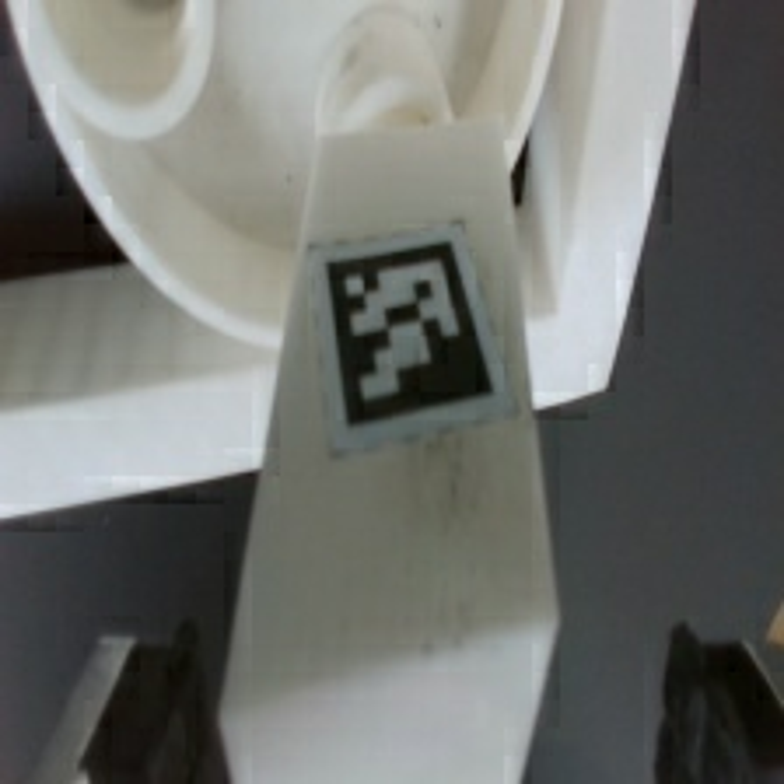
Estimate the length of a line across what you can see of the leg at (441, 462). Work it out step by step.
Real size ≈ 3.3 cm
Edges: (272, 434), (542, 479)
Size in pixels = √((542 − 272)² + (479 − 434)²) = 274 px
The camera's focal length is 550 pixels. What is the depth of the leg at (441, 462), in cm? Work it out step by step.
Distance from the camera = focal length × real size / size in pixels = 550 × 3.3 / 274 = 6.6 cm
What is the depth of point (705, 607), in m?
0.276
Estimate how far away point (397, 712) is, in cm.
6.0
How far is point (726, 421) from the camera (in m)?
0.222
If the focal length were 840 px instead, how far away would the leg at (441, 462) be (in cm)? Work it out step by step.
Distance from the camera = focal length × real size / size in pixels = 840 × 3.3 / 274 = 10.1 cm
